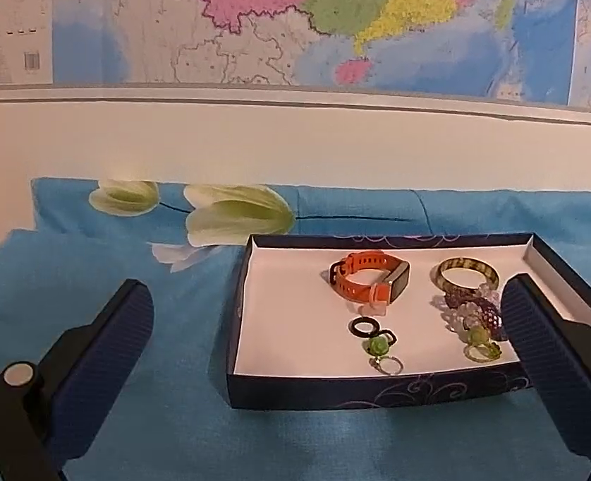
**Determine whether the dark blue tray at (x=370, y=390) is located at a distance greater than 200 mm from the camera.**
Yes

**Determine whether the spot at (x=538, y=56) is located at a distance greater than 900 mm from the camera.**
No

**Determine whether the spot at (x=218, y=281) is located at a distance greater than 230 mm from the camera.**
Yes

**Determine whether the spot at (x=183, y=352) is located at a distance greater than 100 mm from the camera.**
Yes

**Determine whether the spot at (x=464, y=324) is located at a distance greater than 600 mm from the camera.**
No

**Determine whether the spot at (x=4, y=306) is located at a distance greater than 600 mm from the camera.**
No

